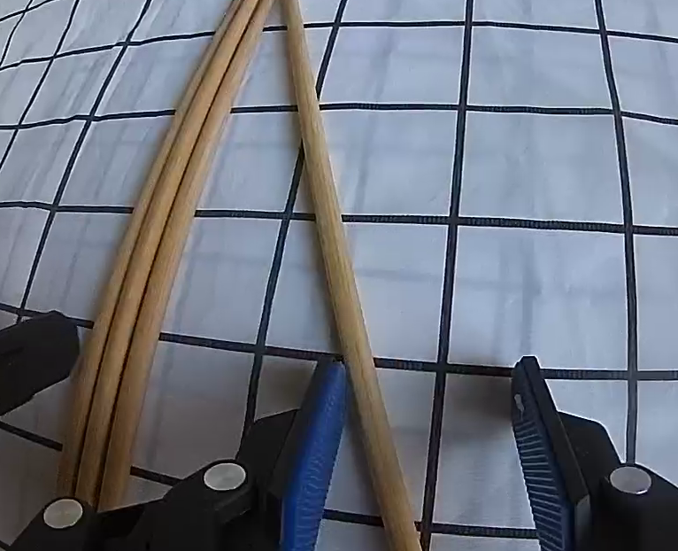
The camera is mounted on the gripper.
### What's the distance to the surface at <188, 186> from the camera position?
That's 6.4 inches.

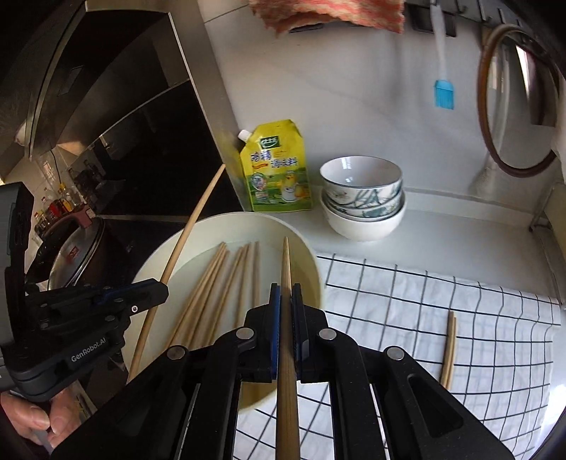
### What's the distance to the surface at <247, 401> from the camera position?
That's 7.6 inches.

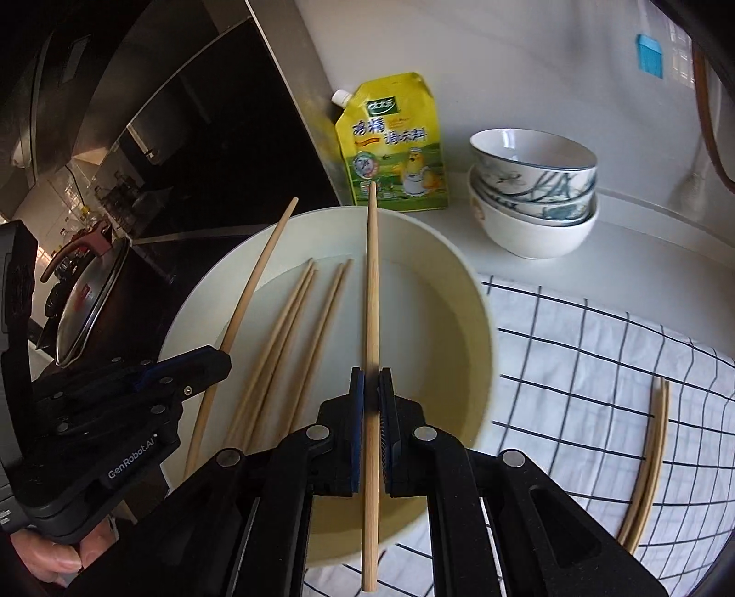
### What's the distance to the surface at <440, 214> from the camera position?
That's 13.1 inches.

